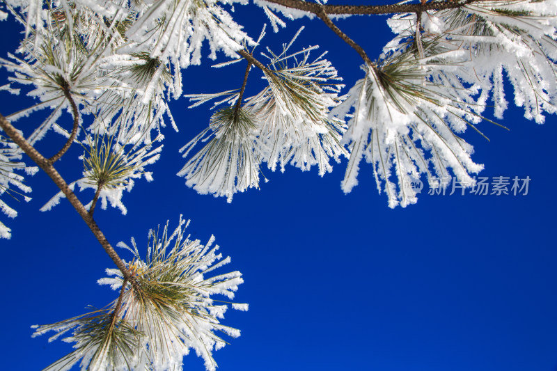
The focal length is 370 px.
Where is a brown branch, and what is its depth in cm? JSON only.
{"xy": [75, 124], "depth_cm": 36.8}
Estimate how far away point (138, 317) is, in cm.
48.2
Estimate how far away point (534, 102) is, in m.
0.359
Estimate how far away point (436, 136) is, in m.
0.299
